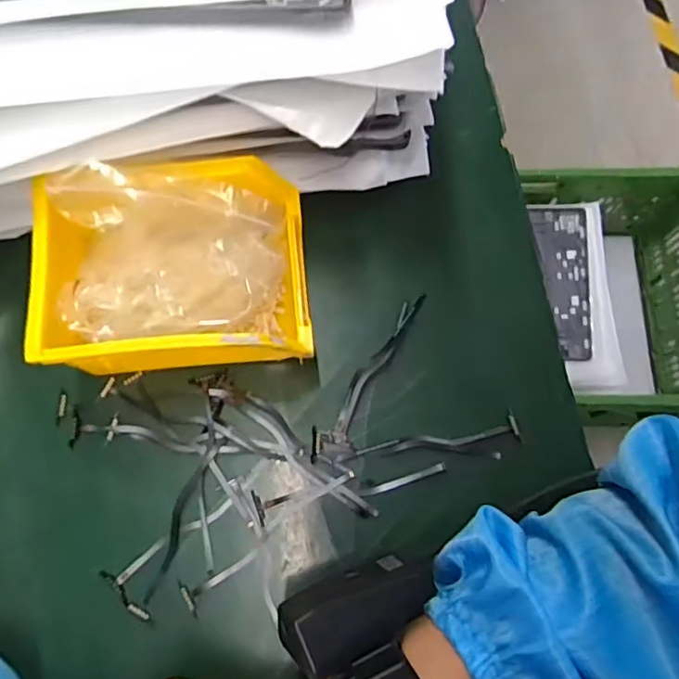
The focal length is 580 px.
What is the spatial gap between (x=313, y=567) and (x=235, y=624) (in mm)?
51

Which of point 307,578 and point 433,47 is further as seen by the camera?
point 307,578

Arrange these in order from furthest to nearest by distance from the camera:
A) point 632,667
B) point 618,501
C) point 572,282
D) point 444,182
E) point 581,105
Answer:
point 581,105
point 572,282
point 444,182
point 618,501
point 632,667

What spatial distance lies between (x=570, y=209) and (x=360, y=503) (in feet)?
2.478

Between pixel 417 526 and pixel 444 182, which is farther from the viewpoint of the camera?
pixel 444 182

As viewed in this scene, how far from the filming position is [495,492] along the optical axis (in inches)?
13.36

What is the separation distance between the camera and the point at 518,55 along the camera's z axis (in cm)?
130.6

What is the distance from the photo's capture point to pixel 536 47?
4.171ft

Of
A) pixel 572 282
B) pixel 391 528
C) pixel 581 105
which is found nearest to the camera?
pixel 391 528

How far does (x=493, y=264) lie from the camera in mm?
377

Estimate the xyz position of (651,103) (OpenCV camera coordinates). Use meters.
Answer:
(0.659, -0.498, 1.225)

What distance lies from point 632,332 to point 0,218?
1083 millimetres

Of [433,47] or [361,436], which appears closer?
[433,47]

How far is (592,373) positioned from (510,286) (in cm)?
57.1

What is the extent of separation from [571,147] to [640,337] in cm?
44.6

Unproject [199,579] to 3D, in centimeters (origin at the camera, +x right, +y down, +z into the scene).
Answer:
(-7.7, 13.3, 32.2)

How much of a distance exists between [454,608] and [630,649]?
3.15 inches

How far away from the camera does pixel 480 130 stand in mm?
405

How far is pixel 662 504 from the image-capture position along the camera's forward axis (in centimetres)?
27.3

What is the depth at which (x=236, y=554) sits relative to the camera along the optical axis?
326mm

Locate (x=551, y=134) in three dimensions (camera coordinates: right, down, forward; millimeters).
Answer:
(473, -457, 1296)

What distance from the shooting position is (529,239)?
38.7 cm

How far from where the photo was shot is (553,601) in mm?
271
